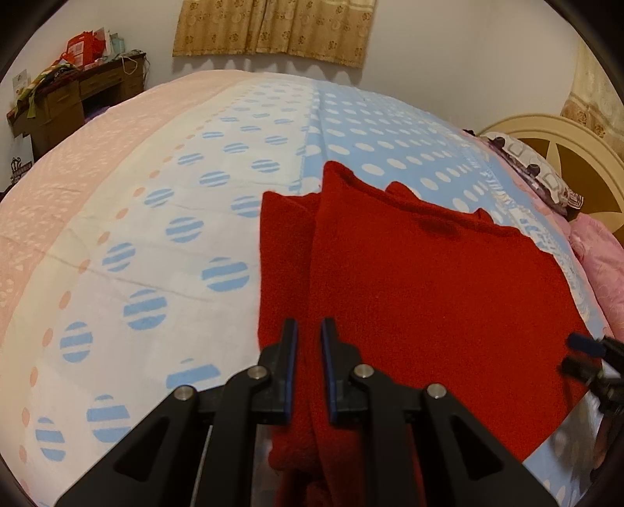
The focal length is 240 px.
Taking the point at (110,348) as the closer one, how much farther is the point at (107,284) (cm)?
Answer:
2
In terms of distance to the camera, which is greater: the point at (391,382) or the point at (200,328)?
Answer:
point at (200,328)
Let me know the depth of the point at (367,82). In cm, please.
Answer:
141
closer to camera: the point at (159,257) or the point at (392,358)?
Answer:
point at (392,358)
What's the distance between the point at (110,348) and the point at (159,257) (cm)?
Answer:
7
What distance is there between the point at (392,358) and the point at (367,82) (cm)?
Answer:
202
